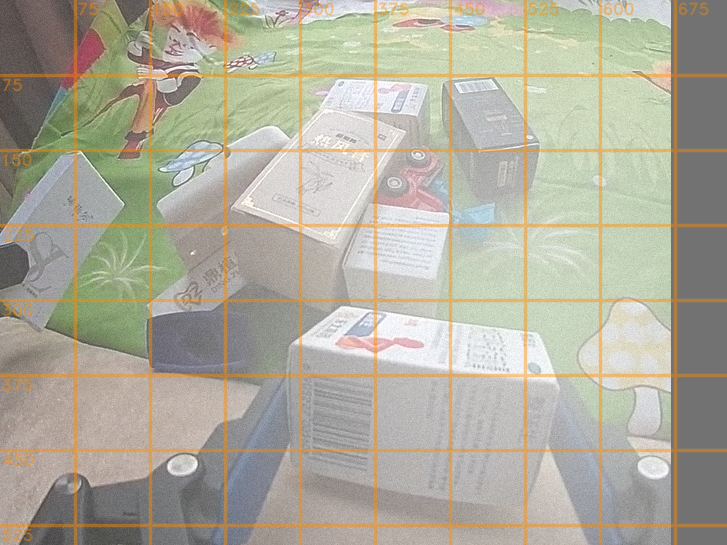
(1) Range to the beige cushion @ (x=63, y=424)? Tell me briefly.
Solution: Estimated at 5.4 in.
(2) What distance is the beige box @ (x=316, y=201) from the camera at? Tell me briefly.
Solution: That's 7.4 in.
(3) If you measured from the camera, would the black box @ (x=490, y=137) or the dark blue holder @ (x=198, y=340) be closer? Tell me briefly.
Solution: Going with the dark blue holder.
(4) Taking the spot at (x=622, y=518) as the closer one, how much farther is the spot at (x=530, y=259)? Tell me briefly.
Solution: 6.4 in behind.
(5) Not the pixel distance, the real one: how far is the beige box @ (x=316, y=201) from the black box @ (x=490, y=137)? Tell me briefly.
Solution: 4.4 in
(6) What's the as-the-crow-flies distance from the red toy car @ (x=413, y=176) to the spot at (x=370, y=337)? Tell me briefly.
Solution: approx 5.4 in
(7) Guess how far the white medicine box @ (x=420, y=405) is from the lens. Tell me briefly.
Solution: It's roughly 3.9 in from the lens.
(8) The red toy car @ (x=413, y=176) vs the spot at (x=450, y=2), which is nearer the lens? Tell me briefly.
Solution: The red toy car @ (x=413, y=176) is closer.
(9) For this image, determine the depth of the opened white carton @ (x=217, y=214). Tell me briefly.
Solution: 8.5 in from the camera.
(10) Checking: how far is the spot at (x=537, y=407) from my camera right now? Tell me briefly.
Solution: I'd estimate 3.5 in.
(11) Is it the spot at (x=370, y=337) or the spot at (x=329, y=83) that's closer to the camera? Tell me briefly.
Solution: Looks like the spot at (x=370, y=337).
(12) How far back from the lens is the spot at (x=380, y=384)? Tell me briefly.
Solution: It's about 4.0 in away.
